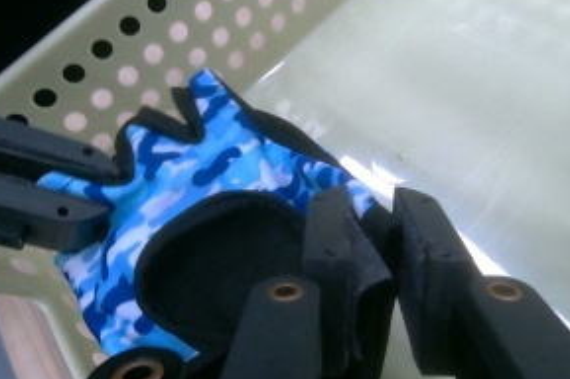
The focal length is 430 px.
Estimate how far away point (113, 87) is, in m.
0.190
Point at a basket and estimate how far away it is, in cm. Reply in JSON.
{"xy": [521, 85], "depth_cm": 19.1}
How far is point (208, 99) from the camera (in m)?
0.136
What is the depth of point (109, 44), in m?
0.181
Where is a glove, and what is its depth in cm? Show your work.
Pixel: (225, 174)
Endpoints: (81, 307), (294, 128)
Apparent size = sqrt((294 - 81)^2 + (307 - 128)^2) = 278 px
Real size ≈ 7.9 cm
Distance from the camera = focal length * real size / apparent size = 430 * 7.9 / 278 = 12.2 cm
